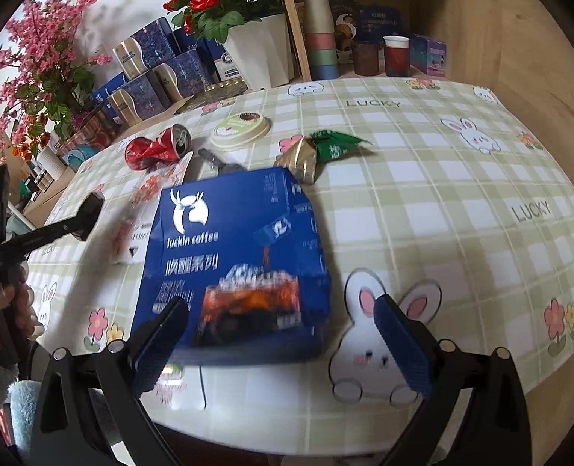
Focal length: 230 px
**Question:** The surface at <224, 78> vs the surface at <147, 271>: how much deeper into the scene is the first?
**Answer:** 19.0 inches

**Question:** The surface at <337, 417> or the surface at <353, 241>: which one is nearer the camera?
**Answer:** the surface at <337, 417>

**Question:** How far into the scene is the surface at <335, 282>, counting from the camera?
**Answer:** 6.4 inches

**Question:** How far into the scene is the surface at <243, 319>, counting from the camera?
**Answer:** 4.9 inches

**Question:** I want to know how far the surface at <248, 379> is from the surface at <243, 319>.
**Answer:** 2.0 inches

